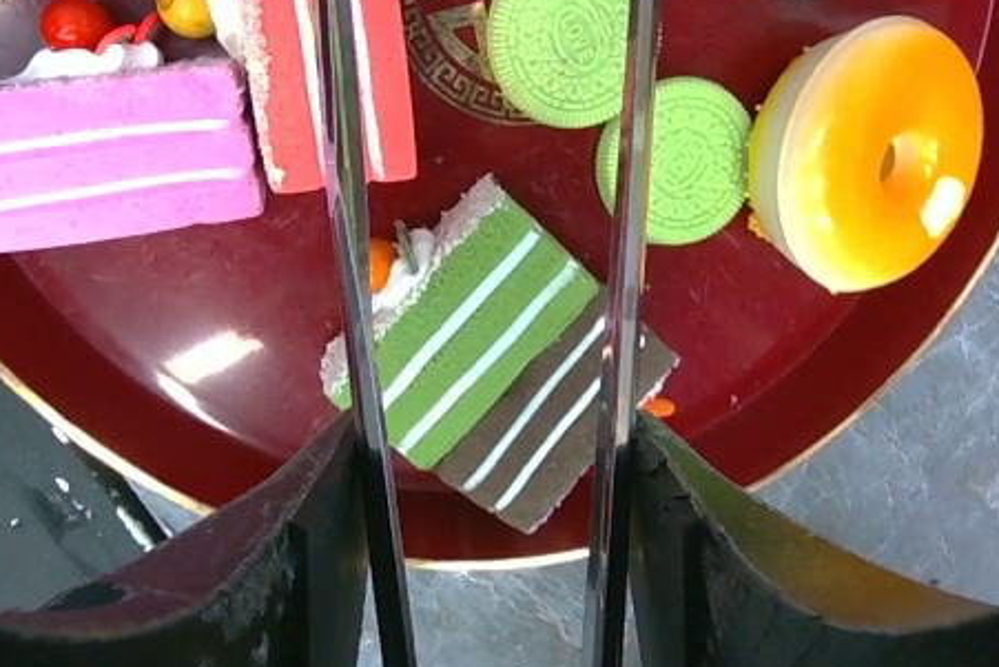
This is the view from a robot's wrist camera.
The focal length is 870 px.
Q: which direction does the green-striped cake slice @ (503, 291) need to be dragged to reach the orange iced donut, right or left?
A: Right
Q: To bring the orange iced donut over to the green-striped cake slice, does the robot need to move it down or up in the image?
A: Down
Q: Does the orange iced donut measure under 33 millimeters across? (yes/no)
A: No
